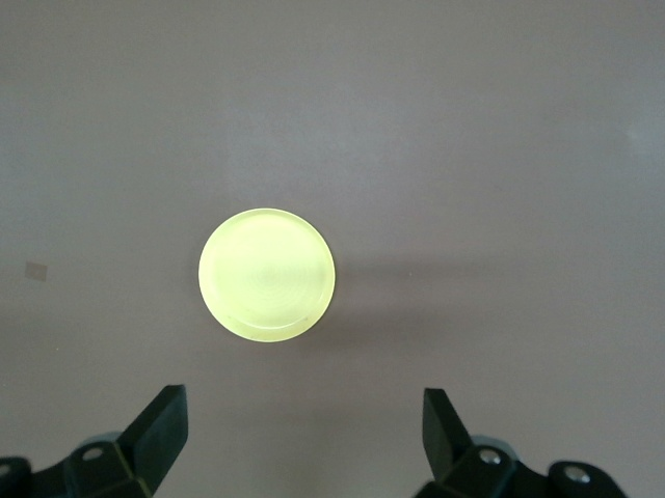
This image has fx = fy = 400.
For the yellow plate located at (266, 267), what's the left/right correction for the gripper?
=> Just about 8.1 centimetres to the left.
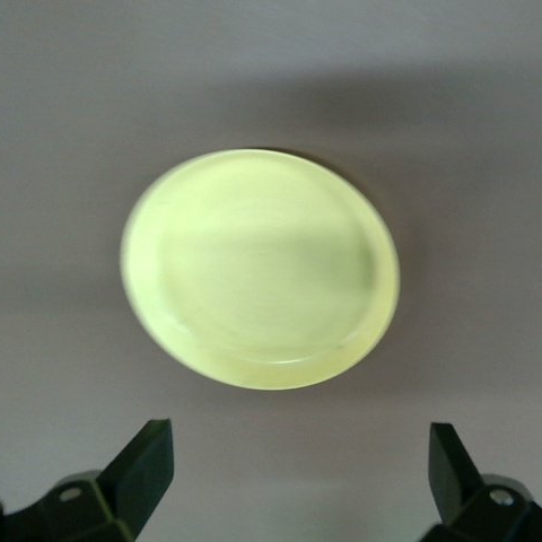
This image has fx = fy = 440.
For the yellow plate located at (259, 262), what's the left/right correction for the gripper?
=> Just about 4.1 centimetres to the left.
